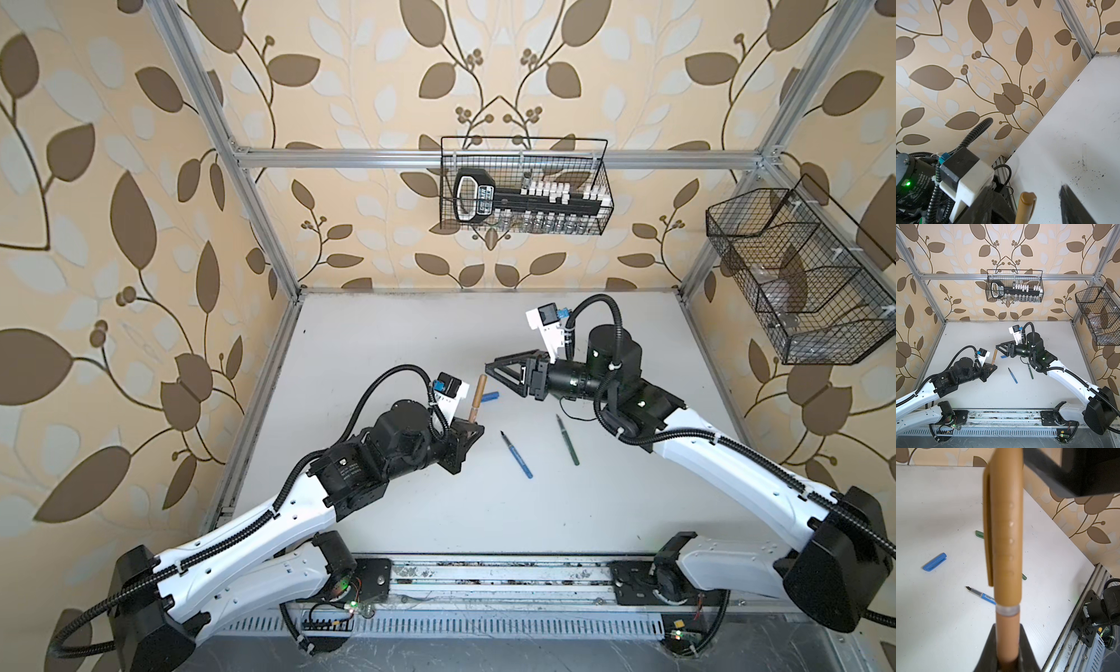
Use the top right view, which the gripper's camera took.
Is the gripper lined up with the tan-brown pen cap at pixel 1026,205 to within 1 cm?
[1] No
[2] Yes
1
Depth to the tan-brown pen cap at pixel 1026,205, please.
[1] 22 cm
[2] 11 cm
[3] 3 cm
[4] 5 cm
2
